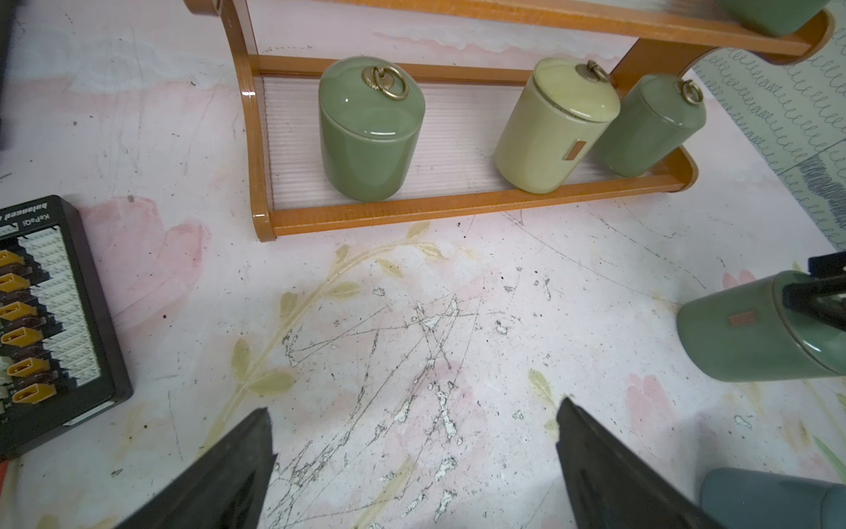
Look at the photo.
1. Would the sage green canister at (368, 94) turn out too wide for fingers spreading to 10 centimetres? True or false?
False
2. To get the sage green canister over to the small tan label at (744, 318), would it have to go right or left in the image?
Right
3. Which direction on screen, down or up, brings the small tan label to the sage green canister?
Up
